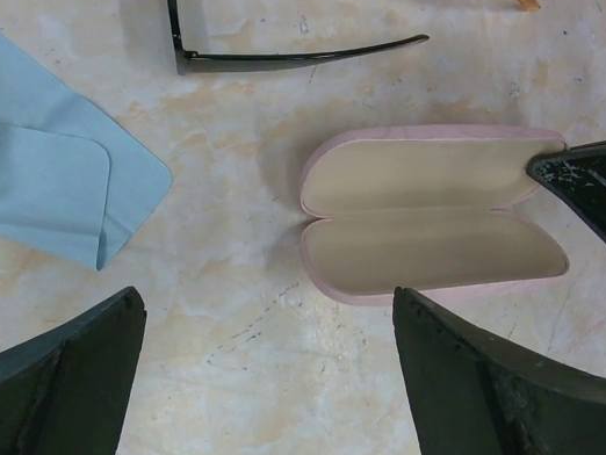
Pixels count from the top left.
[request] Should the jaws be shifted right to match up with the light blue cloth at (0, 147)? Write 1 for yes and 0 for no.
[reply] 0
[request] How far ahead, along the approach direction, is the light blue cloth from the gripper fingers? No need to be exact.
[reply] 3 in
